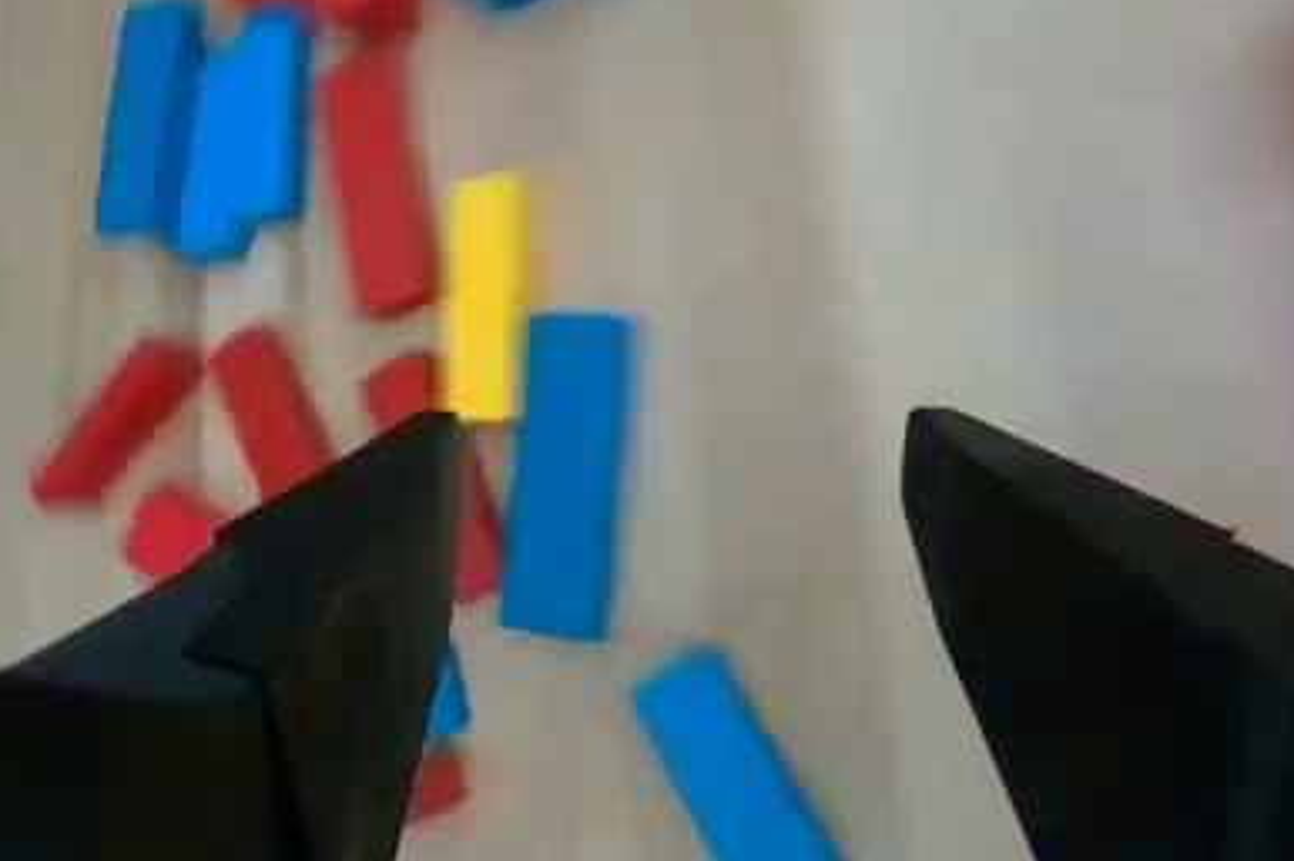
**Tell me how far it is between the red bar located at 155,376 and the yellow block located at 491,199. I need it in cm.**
About 14.3 centimetres.

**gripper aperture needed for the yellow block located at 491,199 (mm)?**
About 26 millimetres.

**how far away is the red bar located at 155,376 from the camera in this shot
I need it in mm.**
About 380 millimetres.

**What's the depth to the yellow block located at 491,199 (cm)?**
About 33.4 centimetres.

